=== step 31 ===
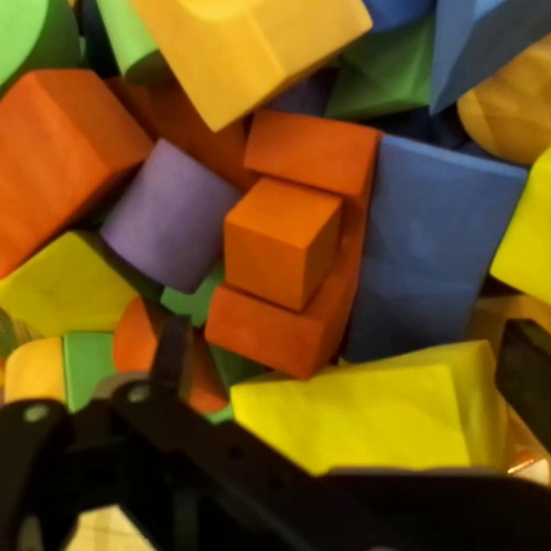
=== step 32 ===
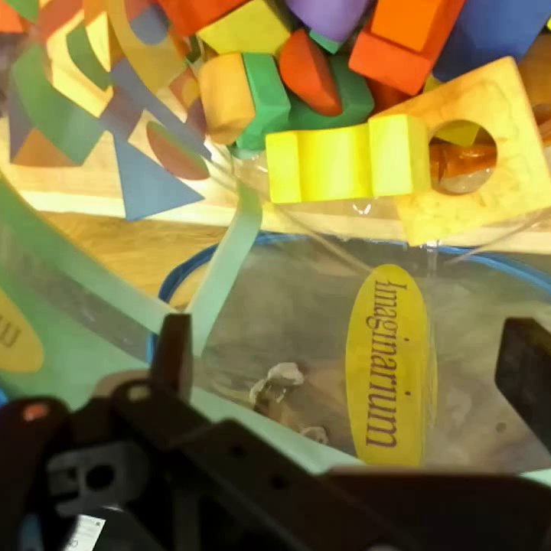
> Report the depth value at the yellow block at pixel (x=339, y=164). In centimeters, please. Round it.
Close to 29 centimetres.
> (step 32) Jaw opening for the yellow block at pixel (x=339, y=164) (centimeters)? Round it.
About 4 centimetres across.
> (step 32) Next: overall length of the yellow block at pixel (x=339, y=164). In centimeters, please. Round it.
About 8 centimetres.
